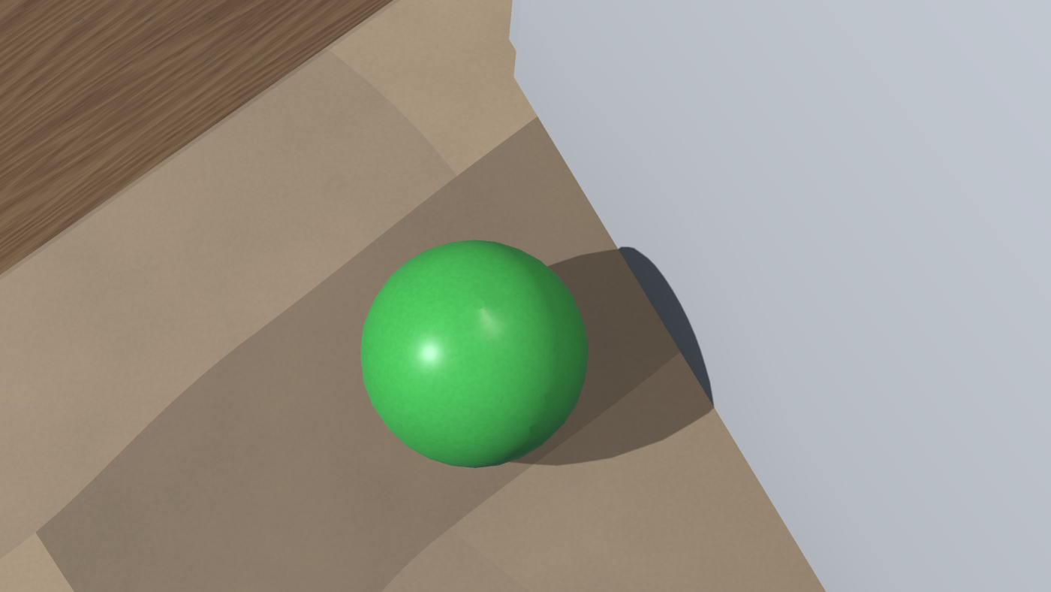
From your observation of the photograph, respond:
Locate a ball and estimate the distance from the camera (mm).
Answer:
(474, 353), 394 mm

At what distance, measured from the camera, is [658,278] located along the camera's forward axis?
1.427ft

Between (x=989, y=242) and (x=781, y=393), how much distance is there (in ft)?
0.338

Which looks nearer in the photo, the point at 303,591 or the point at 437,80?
the point at 303,591

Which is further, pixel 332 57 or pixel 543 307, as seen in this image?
pixel 332 57

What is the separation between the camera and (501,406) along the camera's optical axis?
397 mm

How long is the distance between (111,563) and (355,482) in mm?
48

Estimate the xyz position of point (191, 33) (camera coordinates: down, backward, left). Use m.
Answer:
(-0.144, -1.213, 0.184)

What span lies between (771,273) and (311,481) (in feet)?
0.339

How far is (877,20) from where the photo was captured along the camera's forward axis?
303 mm

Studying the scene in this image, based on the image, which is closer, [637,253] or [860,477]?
[860,477]

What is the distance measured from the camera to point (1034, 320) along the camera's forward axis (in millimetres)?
297

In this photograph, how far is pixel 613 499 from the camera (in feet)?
1.400

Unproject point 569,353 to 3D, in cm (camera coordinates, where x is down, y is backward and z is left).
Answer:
(1.0, -40.3, -0.8)

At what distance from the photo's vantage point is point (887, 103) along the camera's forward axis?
1.019ft

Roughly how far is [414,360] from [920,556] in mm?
96

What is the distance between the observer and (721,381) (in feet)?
1.398

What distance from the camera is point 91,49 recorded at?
1.205 m
